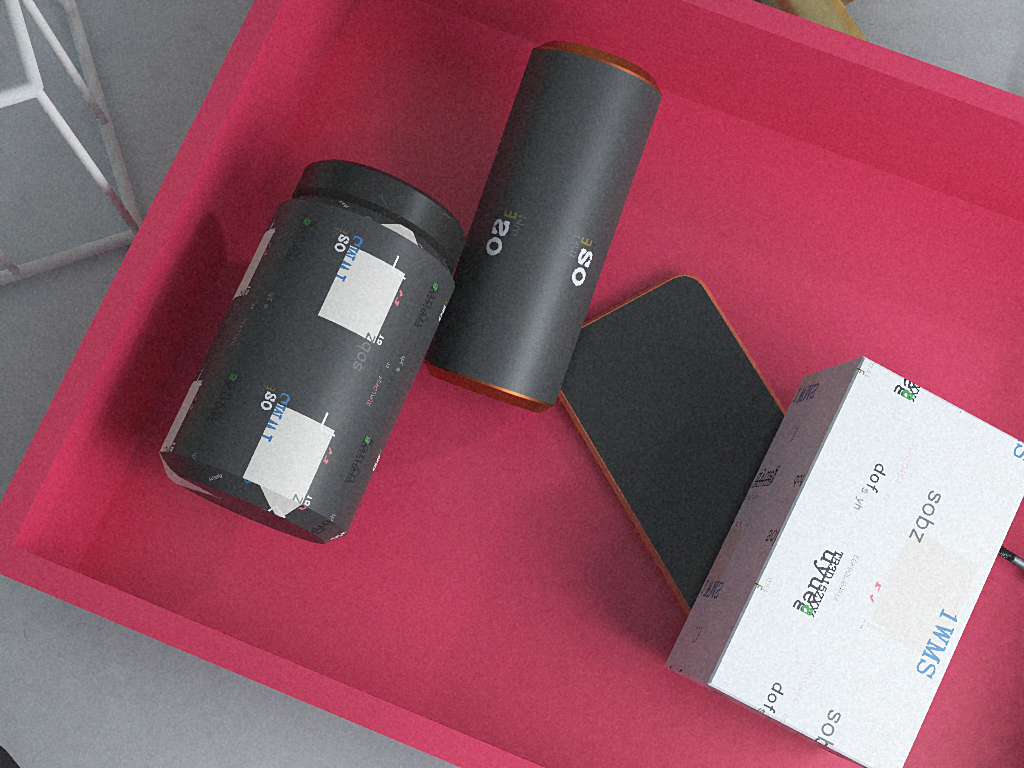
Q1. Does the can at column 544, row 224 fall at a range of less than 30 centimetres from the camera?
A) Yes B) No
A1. B

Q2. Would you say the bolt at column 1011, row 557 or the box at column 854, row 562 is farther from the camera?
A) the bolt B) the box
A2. A

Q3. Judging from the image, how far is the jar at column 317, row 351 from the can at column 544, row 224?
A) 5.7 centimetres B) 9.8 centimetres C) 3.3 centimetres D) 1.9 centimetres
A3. B

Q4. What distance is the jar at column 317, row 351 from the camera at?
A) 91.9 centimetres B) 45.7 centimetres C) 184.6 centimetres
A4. B

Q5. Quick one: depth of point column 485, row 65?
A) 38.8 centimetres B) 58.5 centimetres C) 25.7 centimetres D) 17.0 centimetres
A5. B

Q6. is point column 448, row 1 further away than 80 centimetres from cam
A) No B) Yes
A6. A

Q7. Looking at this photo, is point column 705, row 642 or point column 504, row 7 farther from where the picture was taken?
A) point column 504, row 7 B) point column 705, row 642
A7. A

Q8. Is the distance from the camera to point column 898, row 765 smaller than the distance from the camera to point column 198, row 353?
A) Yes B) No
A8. A

